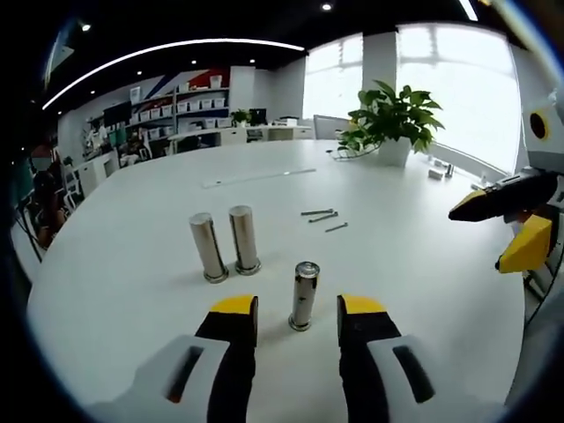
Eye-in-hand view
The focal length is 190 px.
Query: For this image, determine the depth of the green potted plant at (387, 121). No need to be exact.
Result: ~58 cm
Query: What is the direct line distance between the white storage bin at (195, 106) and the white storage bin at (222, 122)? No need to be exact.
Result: ~95 cm
